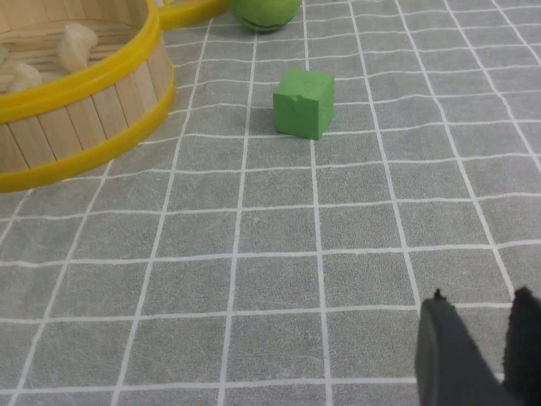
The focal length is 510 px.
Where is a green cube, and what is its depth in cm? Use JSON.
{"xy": [304, 92], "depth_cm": 35.5}
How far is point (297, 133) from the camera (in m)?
0.376
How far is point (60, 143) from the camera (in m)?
0.346
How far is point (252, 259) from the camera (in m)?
0.291
